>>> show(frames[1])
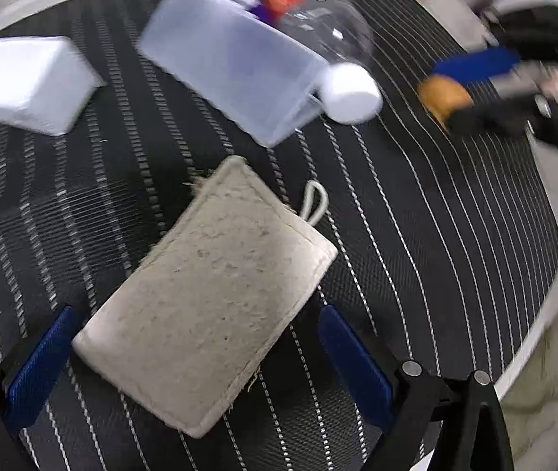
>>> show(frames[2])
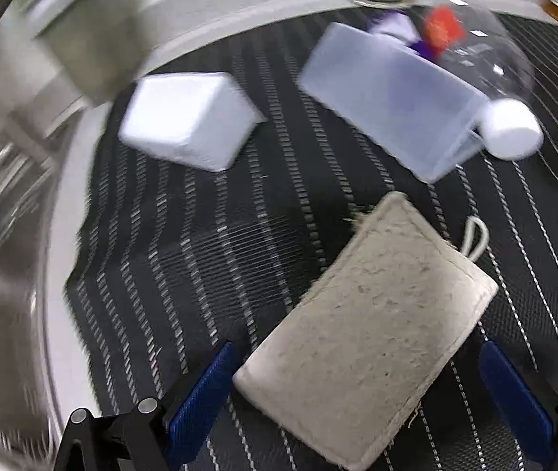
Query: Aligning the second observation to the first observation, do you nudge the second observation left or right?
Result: left
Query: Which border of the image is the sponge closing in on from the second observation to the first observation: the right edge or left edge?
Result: left edge
